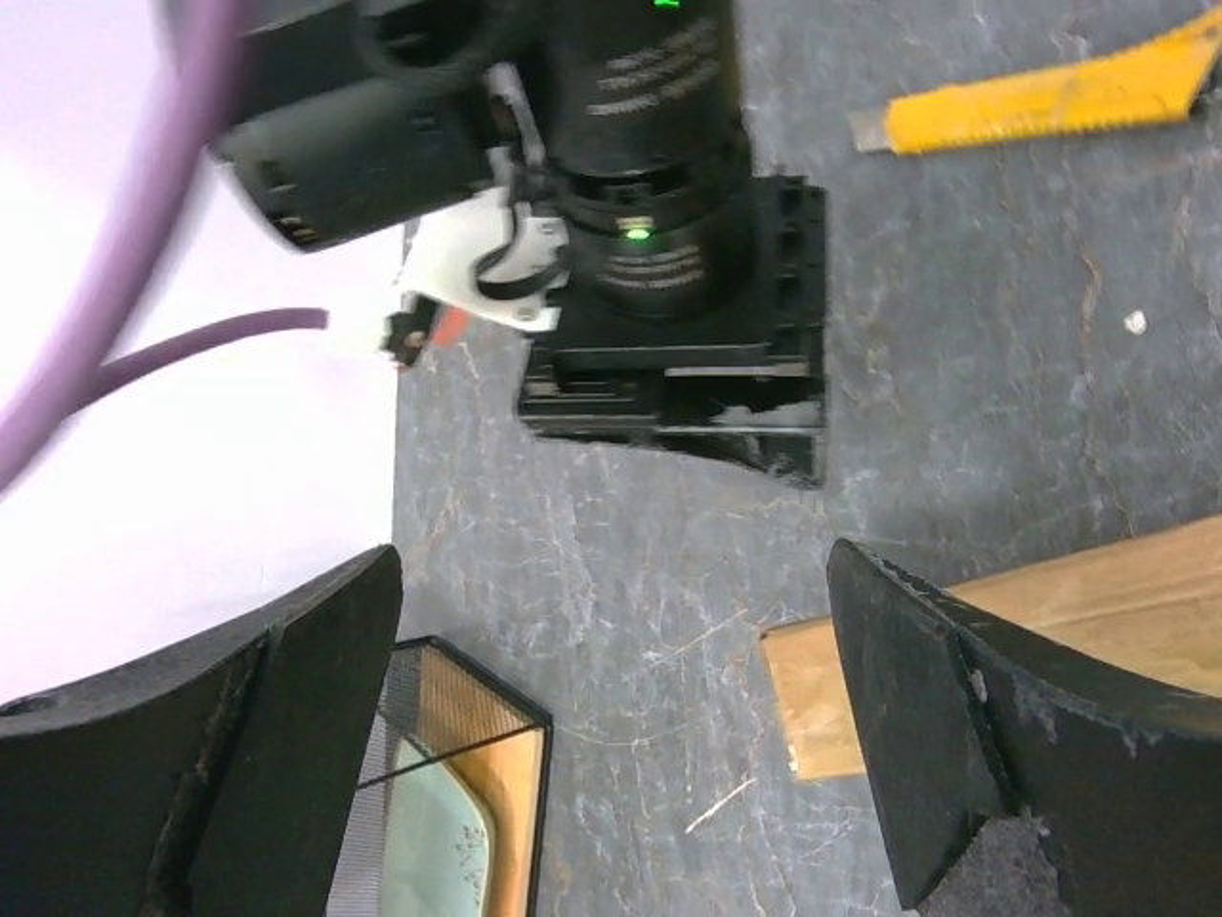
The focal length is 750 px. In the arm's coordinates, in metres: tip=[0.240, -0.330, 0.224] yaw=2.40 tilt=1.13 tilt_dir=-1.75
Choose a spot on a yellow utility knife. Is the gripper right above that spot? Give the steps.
Yellow utility knife: at (1148, 85)
Going straight down, the gripper lands at: (1024, 504)
Offset right in the image ≈ 0.045 m
Offset up in the image ≈ 0.142 m
Image right, in the arm's axes = (cos(yaw), sin(yaw)) = (cos(2.40), sin(2.40)) = (-0.737, 0.675)
Image up, in the arm's axes = (-sin(yaw), cos(yaw)) = (-0.675, -0.737)
Move = offset right × image right + offset up × image up = 0.045 × (-0.737, 0.675) + 0.142 × (-0.675, -0.737) = (-0.129, -0.074) m
Target = tip + move = (0.240, -0.330) + (-0.129, -0.074) = (0.111, -0.404) m
Length of the move = √((-0.129)² + (-0.074)²) = 0.149 m
Lined up (within 0.02 m)? 0.149 ≥ 0.02, so no
